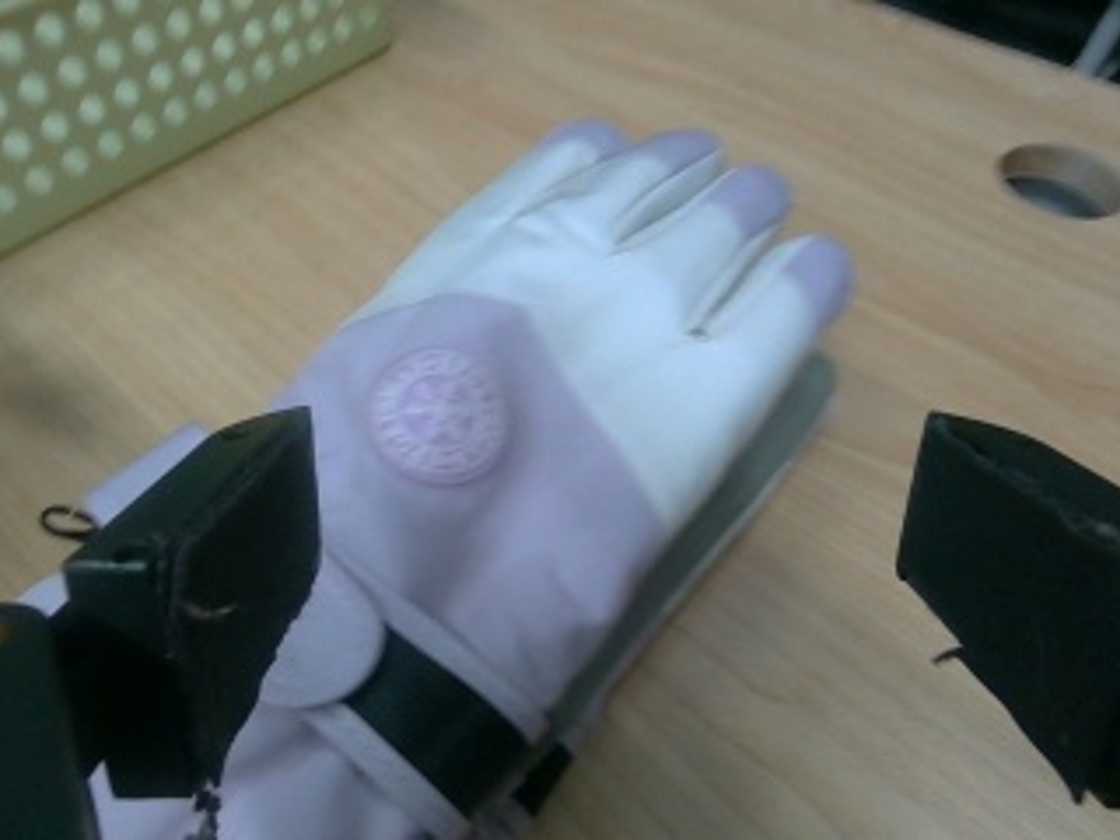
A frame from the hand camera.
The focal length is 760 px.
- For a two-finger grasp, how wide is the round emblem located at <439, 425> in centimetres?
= 3.0
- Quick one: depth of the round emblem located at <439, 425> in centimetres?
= 17.0
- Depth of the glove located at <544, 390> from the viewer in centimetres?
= 18.0
